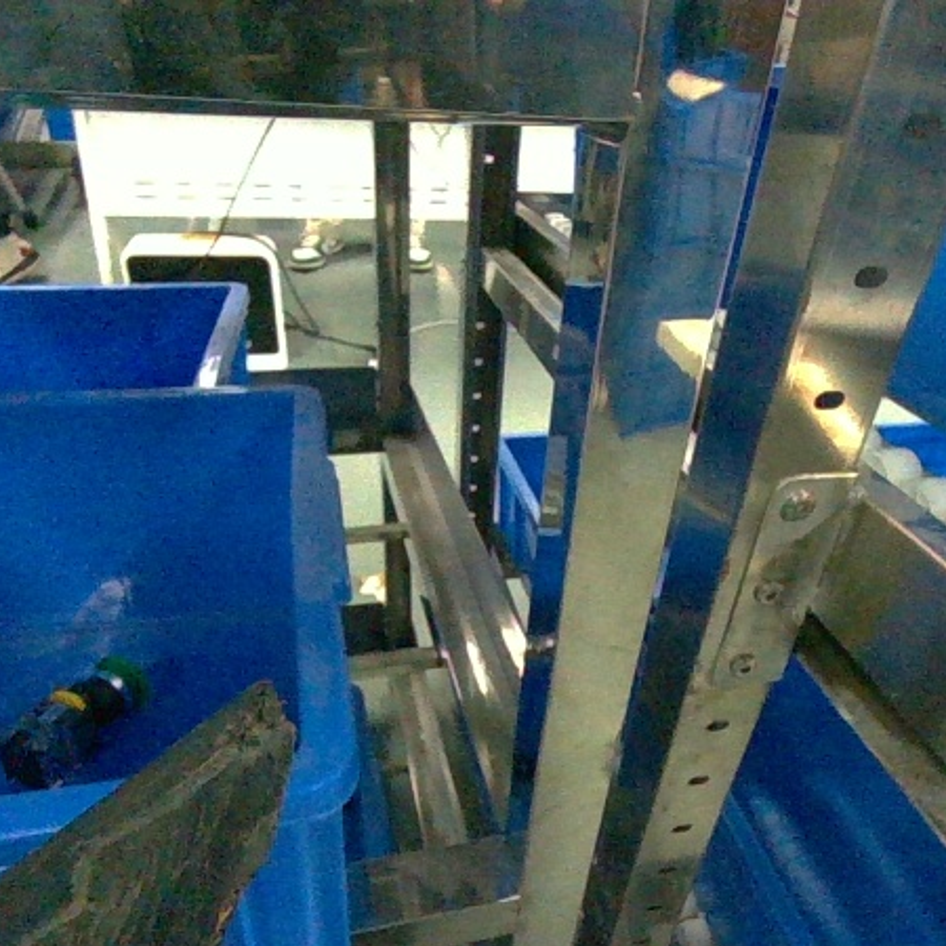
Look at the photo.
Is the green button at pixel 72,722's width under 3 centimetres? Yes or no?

no

